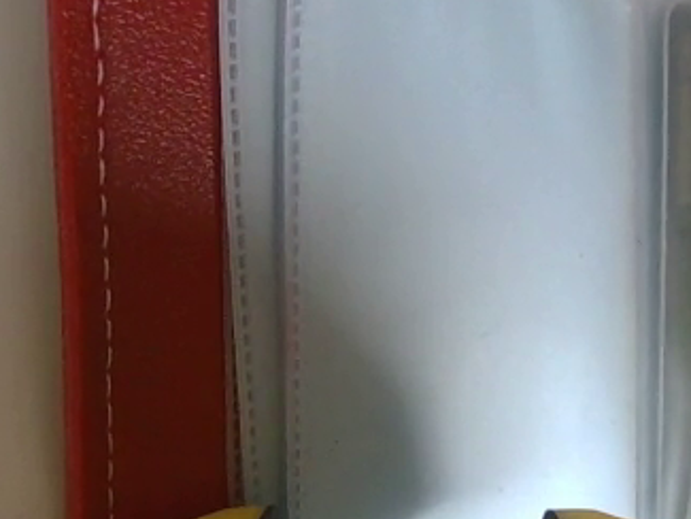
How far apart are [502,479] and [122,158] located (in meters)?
0.06

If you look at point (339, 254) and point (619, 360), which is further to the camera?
point (619, 360)

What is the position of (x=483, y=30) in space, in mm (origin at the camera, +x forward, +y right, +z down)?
(96, 16, -27)

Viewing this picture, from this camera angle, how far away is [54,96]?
0.251 ft

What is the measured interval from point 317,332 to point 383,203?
0.052ft

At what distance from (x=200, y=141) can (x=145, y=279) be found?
1.4 centimetres

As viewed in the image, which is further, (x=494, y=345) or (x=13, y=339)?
(x=494, y=345)

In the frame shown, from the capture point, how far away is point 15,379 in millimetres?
83

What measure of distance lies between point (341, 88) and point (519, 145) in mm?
27

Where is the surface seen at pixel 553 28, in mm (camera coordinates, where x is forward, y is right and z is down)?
(103, 26, -29)

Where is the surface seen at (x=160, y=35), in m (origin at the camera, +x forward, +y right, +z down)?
(0.079, -0.017, -0.021)

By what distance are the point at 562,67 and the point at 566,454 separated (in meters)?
0.05

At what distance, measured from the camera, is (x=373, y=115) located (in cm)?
9.0

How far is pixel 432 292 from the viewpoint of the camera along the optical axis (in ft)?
0.32

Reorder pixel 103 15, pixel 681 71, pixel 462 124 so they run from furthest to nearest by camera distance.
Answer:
pixel 681 71
pixel 462 124
pixel 103 15

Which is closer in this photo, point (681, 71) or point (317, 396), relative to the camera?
point (317, 396)

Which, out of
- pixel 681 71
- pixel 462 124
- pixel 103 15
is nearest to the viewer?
pixel 103 15

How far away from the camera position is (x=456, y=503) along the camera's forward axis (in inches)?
4.13

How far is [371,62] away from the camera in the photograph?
8.9cm

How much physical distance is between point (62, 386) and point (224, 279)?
1.9 cm

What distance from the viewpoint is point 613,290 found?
0.12 metres

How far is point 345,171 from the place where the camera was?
0.09 metres

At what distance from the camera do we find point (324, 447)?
0.306 feet
